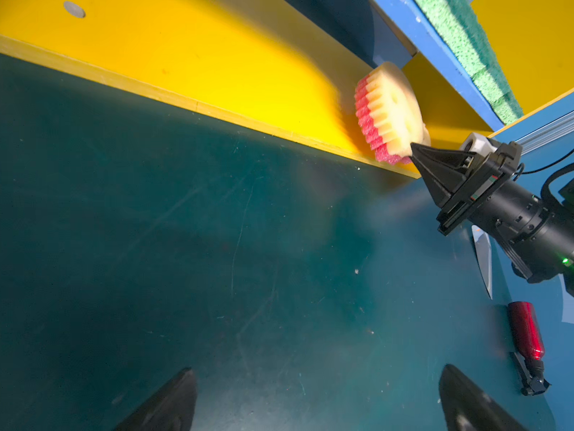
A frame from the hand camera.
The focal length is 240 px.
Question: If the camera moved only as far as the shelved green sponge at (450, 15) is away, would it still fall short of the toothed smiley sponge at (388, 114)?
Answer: yes

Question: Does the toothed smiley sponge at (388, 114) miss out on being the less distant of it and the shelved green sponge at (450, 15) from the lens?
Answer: yes

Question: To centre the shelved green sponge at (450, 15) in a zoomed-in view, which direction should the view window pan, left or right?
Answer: right

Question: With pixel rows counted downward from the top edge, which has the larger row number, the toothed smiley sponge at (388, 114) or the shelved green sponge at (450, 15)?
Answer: the toothed smiley sponge

